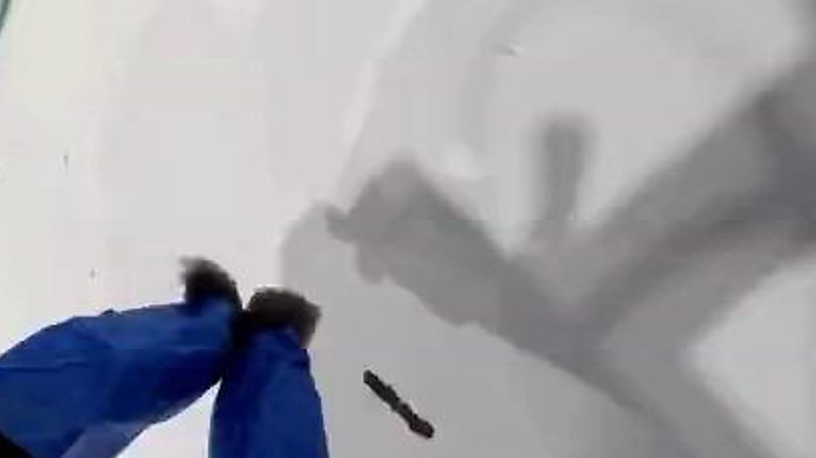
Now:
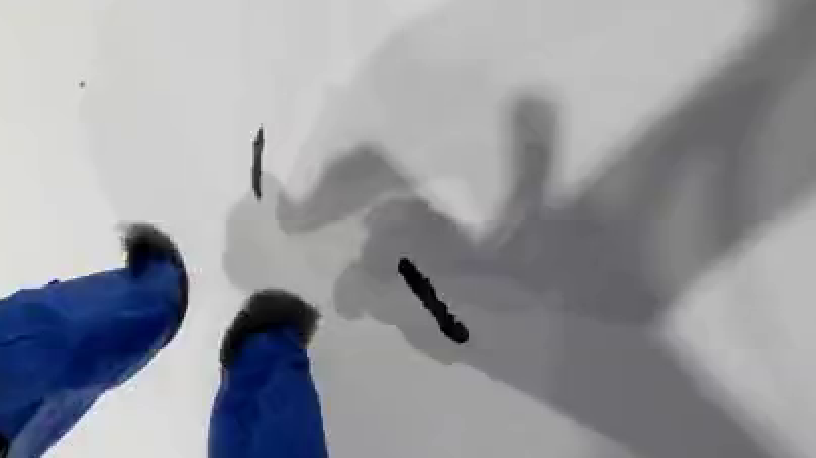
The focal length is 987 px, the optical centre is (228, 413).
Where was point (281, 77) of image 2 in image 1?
[242, 237]
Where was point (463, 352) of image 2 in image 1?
[429, 445]
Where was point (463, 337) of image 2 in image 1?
[429, 433]
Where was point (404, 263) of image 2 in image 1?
[368, 374]
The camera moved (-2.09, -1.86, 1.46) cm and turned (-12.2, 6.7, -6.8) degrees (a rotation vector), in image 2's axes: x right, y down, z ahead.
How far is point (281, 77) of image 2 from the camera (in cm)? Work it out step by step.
In image 1: (242, 237)
Lens distortion: small
Without the rotation = (242, 237) rotated by (12.2, -6.7, 6.8) degrees = (159, 3)
Disparity in x = 159 - 281 = -122 px
Pixels from centre = 159 - 228 = -69 px
Depth = (focal length * move right - pixels from centre * move ahead) / disparity = (987 * (-2.09) - (-69) * 1.46) / (-122) = (-2062.83 - (-100.74)) / (-122) = -1962.09 / (-122) = 16.1 cm
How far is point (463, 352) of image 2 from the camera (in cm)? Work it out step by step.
In image 1: (429, 445)
Lens distortion: small
Without the rotation = (429, 445) rotated by (12.2, -6.7, 6.8) degrees = (320, 251)
Disparity in x = 320 - 463 = -143 px
Pixels from centre = 320 - 228 = 92 px
Depth = (focal length * move right - pixels from centre * move ahead) / disparity = (987 * (-2.09) - 92 * 1.46) / (-143) = (-2062.83 - 134.32) / (-143) = -2197.15 / (-143) = 15.4 cm
